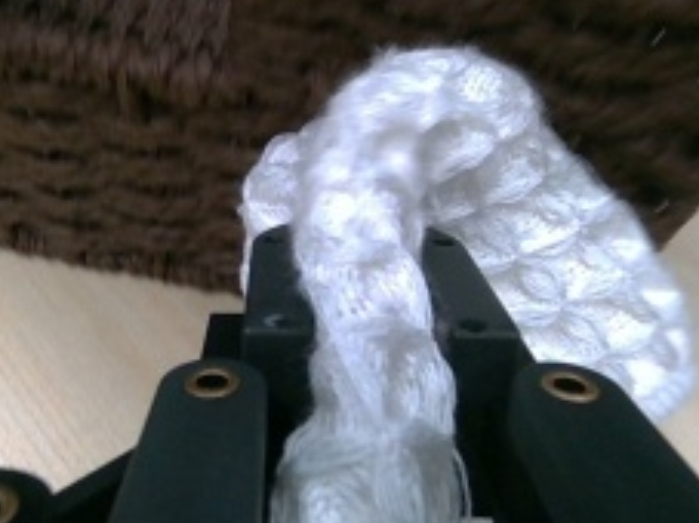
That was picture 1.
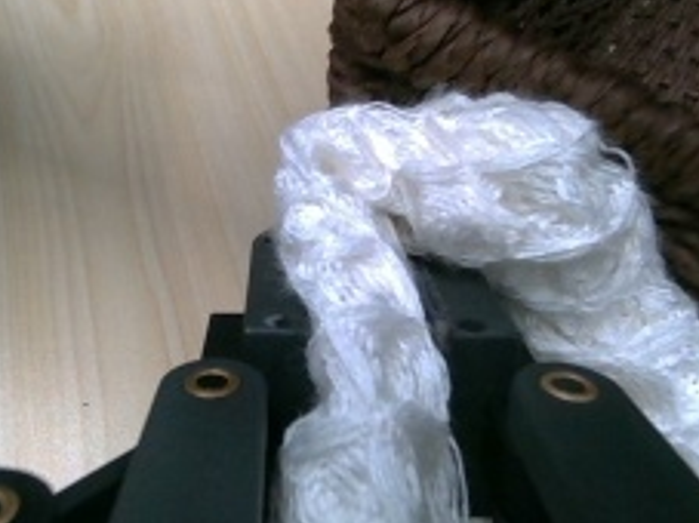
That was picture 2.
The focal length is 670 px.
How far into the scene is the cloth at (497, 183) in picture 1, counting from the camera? Approximately 3.7 inches
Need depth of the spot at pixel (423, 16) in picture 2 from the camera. Approximately 3.7 inches
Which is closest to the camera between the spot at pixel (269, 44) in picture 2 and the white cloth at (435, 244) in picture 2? The white cloth at (435, 244) in picture 2
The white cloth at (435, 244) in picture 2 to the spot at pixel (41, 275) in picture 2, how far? Approximately 5.9 inches
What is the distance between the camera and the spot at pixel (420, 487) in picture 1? Approximately 2.8 inches
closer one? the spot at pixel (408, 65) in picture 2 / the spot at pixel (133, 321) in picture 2 The spot at pixel (408, 65) in picture 2
